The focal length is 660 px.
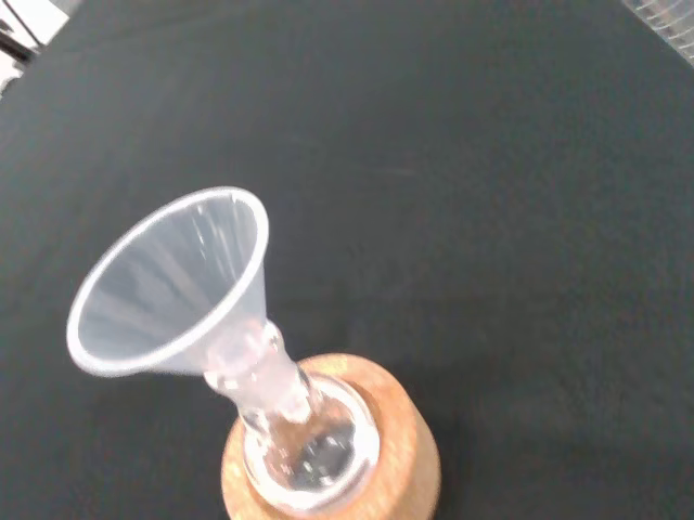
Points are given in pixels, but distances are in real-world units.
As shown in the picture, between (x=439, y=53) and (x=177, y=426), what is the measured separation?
0.292m

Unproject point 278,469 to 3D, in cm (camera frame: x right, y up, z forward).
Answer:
(-2.6, -7.5, 23.9)

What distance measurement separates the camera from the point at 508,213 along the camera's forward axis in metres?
0.333

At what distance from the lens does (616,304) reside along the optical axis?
278 mm

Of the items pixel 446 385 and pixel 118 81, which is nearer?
pixel 446 385

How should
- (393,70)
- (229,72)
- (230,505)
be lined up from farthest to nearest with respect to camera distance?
(229,72), (393,70), (230,505)

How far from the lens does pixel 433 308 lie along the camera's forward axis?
1.021 feet

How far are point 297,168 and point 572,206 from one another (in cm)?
17.7

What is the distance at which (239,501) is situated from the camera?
0.248m

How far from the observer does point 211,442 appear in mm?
309

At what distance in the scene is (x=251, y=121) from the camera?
0.482 meters

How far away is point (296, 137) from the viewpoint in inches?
17.61

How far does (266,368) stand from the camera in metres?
0.210

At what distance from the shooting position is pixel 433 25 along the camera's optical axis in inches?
18.72

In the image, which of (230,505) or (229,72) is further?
(229,72)

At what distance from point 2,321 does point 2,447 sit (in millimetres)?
105

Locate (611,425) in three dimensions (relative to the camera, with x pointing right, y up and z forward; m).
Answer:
(0.096, -0.061, 0.246)

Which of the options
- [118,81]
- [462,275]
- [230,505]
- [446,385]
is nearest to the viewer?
[230,505]

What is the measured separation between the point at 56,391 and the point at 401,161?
0.234 metres

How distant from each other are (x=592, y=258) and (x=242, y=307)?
0.179 metres

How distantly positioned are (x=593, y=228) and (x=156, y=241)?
0.653 feet

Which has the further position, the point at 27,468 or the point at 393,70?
the point at 393,70

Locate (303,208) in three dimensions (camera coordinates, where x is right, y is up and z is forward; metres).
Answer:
(-0.028, 0.032, 0.396)
